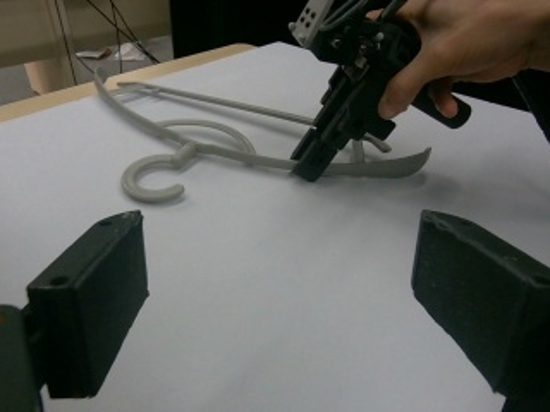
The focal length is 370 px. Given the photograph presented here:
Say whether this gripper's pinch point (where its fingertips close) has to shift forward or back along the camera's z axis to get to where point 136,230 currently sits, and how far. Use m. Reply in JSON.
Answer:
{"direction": "back", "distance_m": 0.022}

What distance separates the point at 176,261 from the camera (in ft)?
0.861

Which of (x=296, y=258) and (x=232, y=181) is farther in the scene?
(x=232, y=181)

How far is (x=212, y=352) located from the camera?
0.696 feet

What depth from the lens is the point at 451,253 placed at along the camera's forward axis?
8.7cm

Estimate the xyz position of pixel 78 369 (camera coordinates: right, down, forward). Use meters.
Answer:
(-0.037, 0.031, 0.067)

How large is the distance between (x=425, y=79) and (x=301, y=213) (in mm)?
137

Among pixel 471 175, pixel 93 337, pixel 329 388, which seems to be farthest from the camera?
pixel 471 175

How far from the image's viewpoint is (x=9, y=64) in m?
1.376

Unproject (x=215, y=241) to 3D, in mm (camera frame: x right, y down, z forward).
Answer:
(-46, 27, 283)

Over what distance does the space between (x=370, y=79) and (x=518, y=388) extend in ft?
0.828

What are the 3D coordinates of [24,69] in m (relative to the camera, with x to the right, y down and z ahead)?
(-1.449, -0.793, 2.055)

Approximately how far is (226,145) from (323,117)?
0.364ft

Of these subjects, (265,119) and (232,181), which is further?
(265,119)

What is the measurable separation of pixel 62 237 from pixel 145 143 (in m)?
0.148

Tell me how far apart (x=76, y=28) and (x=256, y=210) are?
1.586 m

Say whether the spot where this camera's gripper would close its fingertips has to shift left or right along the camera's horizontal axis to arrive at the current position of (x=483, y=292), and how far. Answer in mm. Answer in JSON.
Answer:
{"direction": "right", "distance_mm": 40}

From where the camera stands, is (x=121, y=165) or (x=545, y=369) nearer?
(x=545, y=369)

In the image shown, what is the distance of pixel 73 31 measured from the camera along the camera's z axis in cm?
146.9

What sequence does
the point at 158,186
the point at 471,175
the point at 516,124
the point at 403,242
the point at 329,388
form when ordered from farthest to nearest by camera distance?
the point at 516,124 → the point at 471,175 → the point at 158,186 → the point at 403,242 → the point at 329,388

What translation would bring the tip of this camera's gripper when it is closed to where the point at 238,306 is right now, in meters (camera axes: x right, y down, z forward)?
(-0.026, 0.057, 0.125)

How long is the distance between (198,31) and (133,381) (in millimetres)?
1501

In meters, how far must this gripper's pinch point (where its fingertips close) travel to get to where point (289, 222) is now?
0.194

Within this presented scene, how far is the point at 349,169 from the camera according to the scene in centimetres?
36.2

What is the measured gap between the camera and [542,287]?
0.219ft

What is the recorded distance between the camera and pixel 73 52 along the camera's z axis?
4.936 feet

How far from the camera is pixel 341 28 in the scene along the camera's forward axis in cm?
26.9
